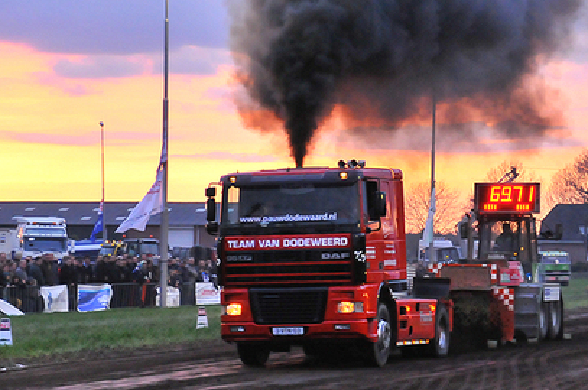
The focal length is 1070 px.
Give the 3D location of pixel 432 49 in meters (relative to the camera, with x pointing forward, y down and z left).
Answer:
(21.86, -2.97, -2.83)

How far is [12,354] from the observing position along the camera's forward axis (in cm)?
1860

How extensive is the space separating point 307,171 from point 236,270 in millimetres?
1862

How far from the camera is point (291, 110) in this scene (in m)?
19.5

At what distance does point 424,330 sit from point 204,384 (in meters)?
5.12

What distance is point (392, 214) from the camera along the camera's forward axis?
17065 millimetres

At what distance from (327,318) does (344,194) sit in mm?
1861

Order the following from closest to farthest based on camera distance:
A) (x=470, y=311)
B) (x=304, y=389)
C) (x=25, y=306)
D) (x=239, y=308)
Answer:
(x=304, y=389) → (x=239, y=308) → (x=470, y=311) → (x=25, y=306)

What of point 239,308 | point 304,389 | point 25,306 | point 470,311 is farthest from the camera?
point 25,306

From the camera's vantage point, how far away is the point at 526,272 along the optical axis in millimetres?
23000

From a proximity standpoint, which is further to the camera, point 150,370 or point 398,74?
point 398,74

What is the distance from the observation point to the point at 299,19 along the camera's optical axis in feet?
64.9

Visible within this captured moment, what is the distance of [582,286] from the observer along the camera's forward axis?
6561cm

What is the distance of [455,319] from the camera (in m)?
21.0

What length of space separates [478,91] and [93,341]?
9.98m

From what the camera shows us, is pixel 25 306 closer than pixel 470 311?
No

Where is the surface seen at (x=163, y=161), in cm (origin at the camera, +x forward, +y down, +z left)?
(3040, -96, 368)

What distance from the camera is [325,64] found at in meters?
19.6

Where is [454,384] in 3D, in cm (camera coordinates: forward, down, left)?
(1433, 256, -216)

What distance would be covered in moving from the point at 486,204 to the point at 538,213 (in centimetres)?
114

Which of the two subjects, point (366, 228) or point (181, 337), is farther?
point (181, 337)

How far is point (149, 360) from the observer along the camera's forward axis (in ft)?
60.4

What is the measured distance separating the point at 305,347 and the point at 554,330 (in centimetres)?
829
